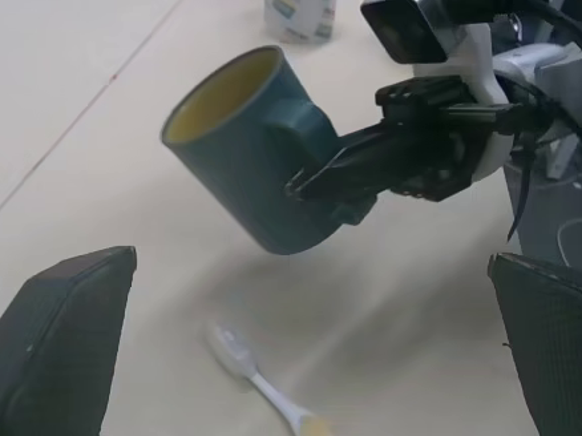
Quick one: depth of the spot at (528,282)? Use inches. 3.5 inches.
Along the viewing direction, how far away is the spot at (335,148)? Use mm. 277 millimetres.
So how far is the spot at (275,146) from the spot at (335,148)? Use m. 0.031 metres.
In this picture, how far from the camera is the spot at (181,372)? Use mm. 310 millimetres.
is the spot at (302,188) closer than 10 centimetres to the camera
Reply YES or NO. NO.
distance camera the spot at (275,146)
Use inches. 10.8 inches.
